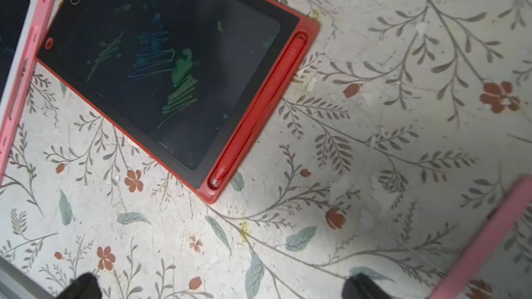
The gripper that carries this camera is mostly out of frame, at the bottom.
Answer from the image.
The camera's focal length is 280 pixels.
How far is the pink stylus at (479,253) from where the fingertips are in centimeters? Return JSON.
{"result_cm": 15.9}
